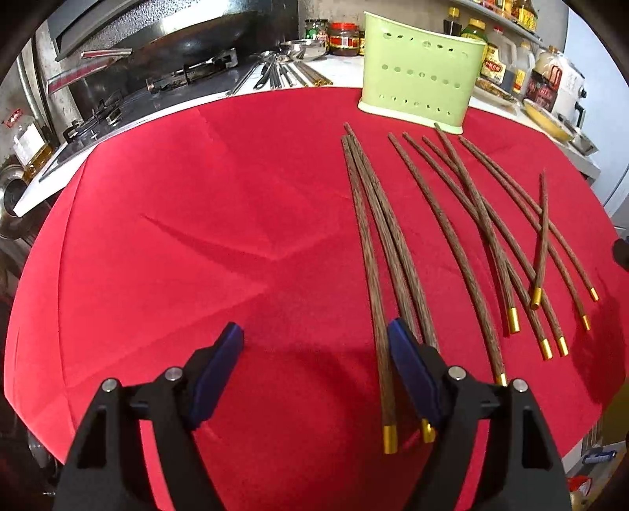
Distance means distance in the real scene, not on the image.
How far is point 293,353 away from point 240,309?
3.9cm

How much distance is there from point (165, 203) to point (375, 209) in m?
0.179

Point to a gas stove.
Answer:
(129, 98)

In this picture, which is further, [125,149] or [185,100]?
[185,100]

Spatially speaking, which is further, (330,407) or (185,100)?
(185,100)

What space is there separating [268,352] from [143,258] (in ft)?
0.407

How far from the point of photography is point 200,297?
138mm

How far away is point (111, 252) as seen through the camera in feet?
0.523

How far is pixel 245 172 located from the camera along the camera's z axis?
0.641 ft

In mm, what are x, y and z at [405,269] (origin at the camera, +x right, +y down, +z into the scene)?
(56, 3, 142)

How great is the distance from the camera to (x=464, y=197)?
0.170m

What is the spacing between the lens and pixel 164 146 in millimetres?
242

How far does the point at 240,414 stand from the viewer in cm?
10.4

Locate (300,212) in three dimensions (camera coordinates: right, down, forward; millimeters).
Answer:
(-9, -37, 169)

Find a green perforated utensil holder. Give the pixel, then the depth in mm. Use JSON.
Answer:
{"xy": [416, 74], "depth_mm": 192}

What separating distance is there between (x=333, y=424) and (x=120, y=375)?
138 mm

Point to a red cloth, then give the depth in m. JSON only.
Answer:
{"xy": [197, 236], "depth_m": 0.162}

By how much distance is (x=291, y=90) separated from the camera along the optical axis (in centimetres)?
30.2

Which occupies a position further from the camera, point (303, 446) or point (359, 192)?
point (359, 192)

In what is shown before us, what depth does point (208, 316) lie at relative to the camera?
0.132m
